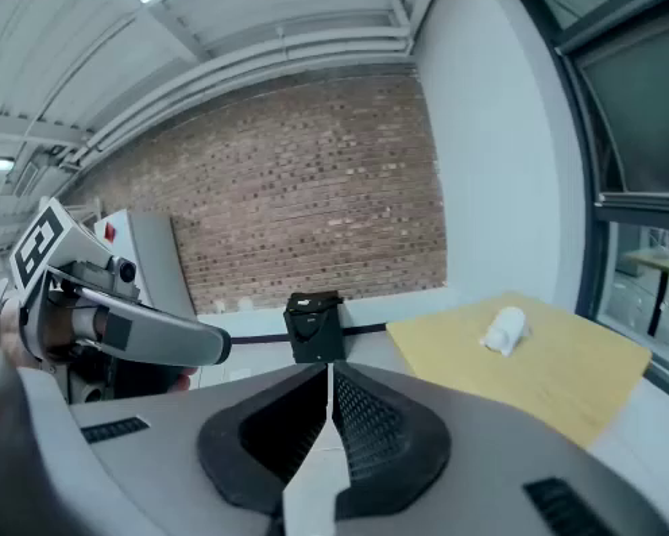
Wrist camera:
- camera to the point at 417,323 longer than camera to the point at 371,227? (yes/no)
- no
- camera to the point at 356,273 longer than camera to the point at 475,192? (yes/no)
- yes
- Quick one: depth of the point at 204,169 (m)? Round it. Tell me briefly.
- 1.8 m, roughly.
